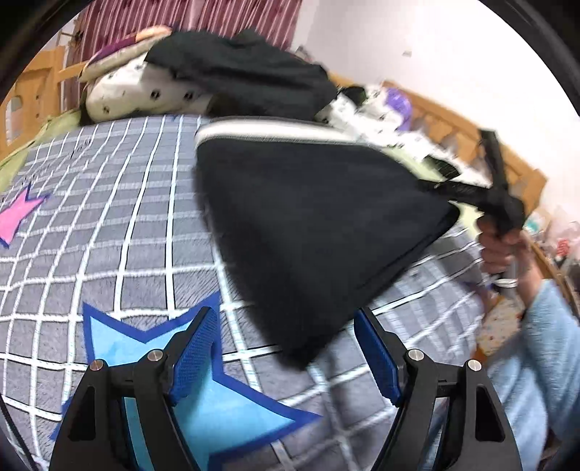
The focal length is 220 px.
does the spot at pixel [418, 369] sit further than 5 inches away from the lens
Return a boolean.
False
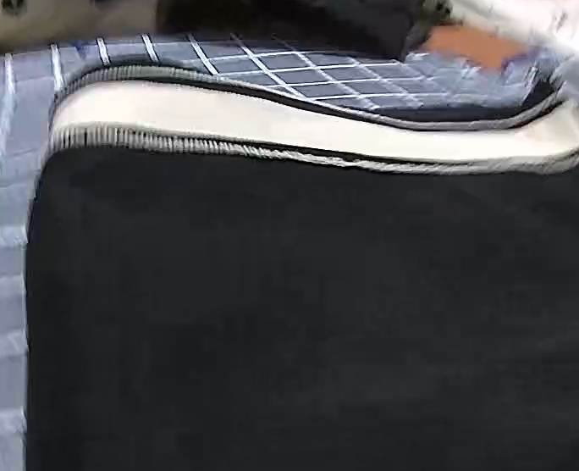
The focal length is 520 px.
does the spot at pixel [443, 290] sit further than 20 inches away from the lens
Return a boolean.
False
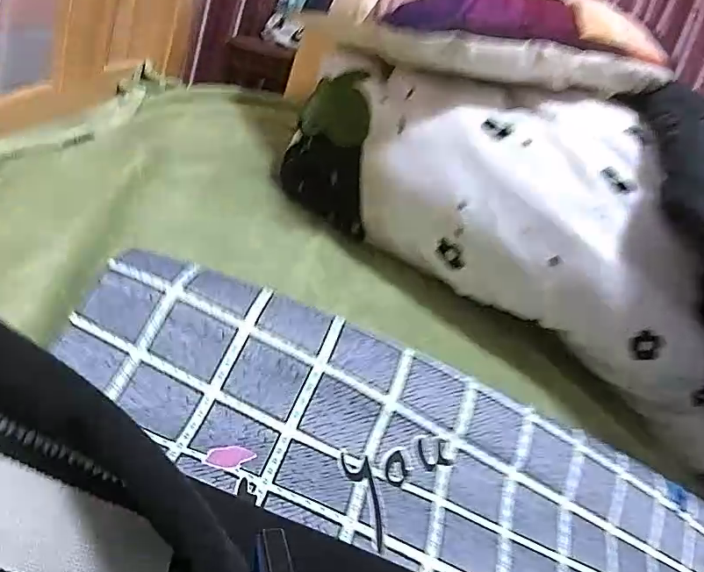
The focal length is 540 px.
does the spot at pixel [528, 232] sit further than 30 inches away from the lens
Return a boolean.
False
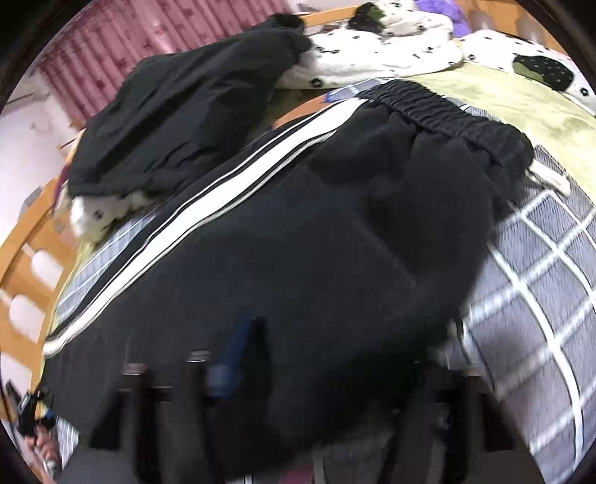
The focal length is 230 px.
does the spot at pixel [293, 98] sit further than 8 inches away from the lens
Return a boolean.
True
